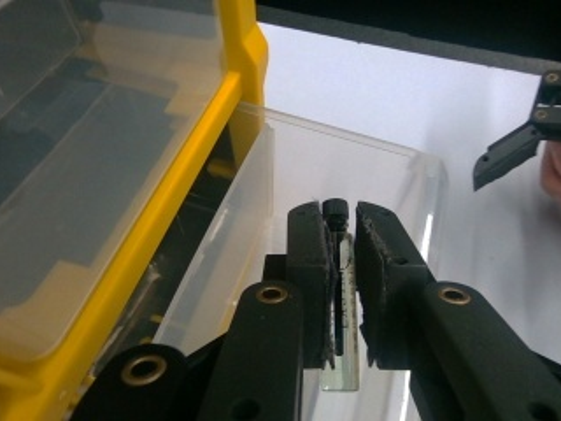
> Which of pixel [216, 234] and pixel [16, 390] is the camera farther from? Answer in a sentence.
Between pixel [16, 390] and pixel [216, 234], the one that lies farther from the camera is pixel [216, 234].
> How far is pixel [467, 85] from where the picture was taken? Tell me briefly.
By my estimate, pixel [467, 85] is 13.1 in from the camera.
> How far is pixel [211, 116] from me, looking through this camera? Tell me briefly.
The camera sees pixel [211, 116] at a depth of 5.6 in.
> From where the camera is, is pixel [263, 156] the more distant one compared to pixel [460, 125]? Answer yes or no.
no
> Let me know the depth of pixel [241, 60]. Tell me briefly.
The camera sees pixel [241, 60] at a depth of 5.7 in.
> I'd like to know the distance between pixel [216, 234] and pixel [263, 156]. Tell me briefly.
The distance of pixel [216, 234] from pixel [263, 156] is about 1.9 in.
